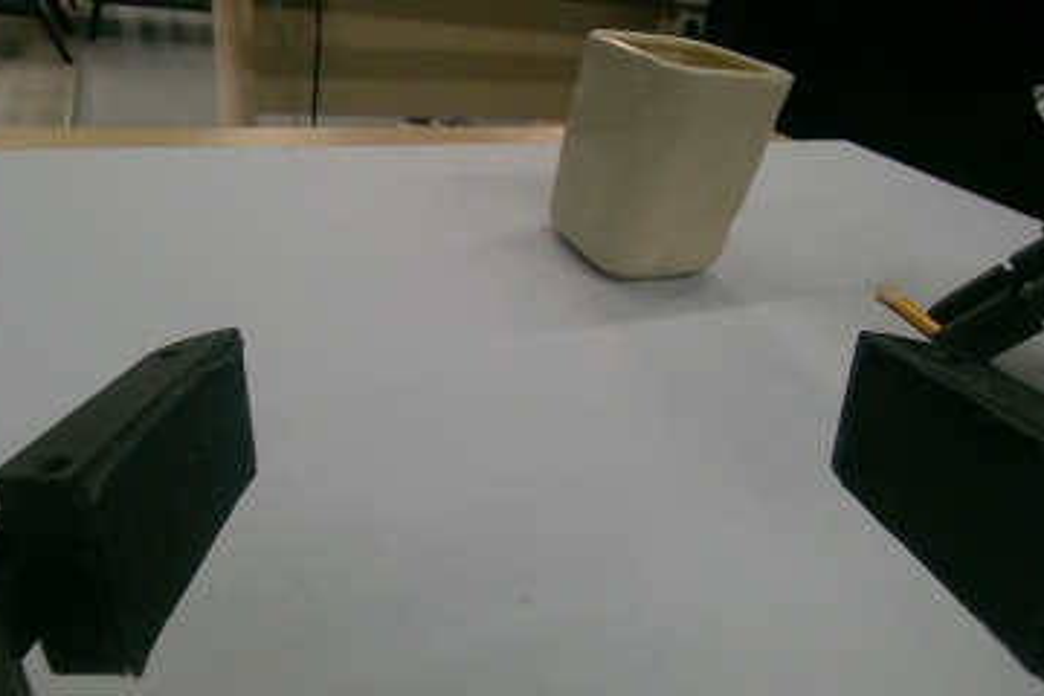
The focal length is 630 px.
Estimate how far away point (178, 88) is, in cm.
261.9
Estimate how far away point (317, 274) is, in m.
0.297
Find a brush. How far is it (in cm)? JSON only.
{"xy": [903, 305], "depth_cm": 35.6}
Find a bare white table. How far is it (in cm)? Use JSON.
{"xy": [343, 291], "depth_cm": 28.8}
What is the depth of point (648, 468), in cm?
22.6
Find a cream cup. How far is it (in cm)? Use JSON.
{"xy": [668, 152], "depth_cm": 28.7}
